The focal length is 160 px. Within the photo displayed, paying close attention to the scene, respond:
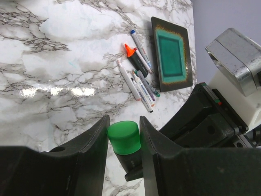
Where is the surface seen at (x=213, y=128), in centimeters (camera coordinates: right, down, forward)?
(7.0, 2.4, 13.4)

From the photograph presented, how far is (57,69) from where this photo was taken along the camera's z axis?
0.27 metres

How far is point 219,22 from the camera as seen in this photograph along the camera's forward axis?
2.162 feet

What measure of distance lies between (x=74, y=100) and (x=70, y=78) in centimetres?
4.0

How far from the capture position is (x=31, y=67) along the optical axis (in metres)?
0.24

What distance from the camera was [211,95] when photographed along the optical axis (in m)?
0.15

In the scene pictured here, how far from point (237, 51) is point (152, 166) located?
0.10m

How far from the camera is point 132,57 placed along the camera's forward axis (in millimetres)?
379

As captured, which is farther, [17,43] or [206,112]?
[17,43]

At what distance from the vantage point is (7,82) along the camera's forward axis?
218 mm

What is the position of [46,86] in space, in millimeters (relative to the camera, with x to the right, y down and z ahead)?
(-136, -22, 253)

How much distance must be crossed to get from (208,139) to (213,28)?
27.43 inches

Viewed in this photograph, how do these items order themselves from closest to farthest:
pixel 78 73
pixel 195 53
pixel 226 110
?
pixel 226 110, pixel 78 73, pixel 195 53

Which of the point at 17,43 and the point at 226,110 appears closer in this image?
the point at 226,110

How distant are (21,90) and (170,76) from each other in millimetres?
394

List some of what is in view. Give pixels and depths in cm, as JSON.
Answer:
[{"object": "green cap", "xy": [123, 136], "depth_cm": 12.7}, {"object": "orange-tipped highlighter", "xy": [132, 55], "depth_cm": 37.8}]

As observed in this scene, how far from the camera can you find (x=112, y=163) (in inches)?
13.34

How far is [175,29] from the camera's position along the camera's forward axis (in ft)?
1.69
